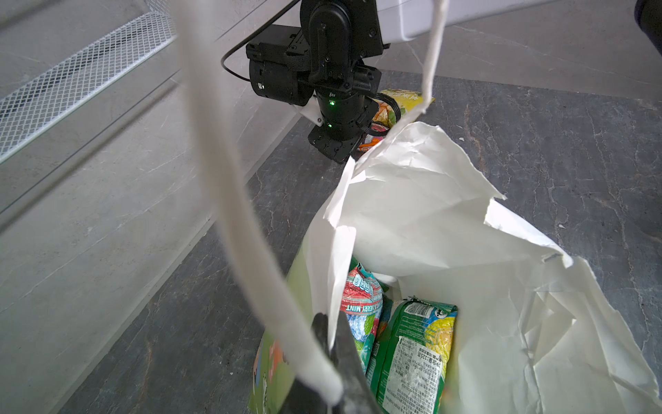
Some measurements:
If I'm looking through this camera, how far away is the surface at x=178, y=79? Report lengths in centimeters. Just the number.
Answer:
39
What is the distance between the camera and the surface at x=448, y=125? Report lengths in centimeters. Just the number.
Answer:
49
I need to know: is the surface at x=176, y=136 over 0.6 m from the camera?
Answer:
no
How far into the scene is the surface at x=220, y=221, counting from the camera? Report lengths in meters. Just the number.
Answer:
0.47
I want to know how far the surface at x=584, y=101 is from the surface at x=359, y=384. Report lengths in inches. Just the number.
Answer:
26
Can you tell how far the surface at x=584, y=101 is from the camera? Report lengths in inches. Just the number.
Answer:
17
